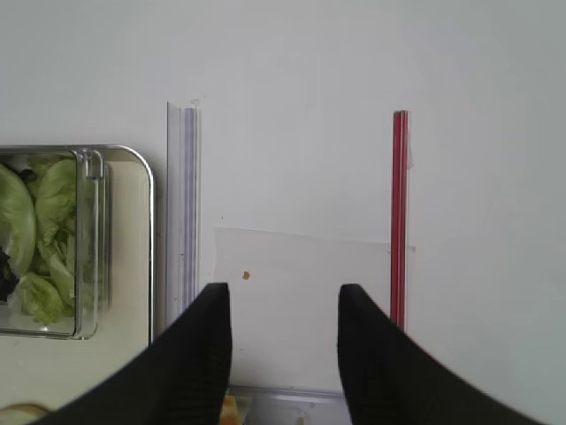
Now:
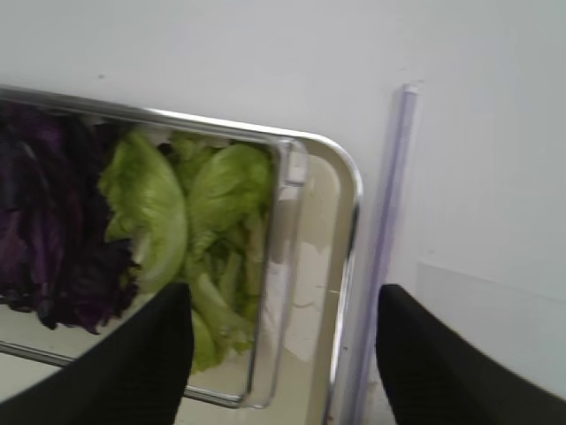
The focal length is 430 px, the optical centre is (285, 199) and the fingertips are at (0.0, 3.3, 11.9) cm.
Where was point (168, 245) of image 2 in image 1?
[23, 238]
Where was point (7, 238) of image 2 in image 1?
out of view
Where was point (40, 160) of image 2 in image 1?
out of view
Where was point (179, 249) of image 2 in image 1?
[30, 239]
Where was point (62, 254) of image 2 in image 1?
out of view
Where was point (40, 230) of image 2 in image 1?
out of view
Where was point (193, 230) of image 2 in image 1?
[41, 224]
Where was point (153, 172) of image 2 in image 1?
[10, 187]
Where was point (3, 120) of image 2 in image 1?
out of view
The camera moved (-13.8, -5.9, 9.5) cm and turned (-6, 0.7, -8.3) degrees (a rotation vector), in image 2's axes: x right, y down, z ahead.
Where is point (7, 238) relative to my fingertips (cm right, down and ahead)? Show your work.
Match in image 1: out of view, so can't triangulate
Depth ≈ 24.4 cm
Right of the camera ≈ -15.6 cm
Down from the camera ≈ 2.2 cm
From the fingertips = (right, down, depth) - fingertips = (-15.6, 2.2, 24.4) - (0.0, 3.3, 11.9) = (-15.6, -1.1, 12.5) cm
Is that point where the fingertips would close? no
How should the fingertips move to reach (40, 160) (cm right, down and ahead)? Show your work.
Match in image 1: out of view, so can't triangulate
Depth ≈ 23.0 cm
Right of the camera ≈ -12.9 cm
Down from the camera ≈ -2.0 cm
From the fingertips = (right, down, depth) - fingertips = (-12.9, -2.0, 23.0) - (0.0, 3.3, 11.9) = (-12.9, -5.3, 11.1) cm
Is that point where the fingertips would close? no
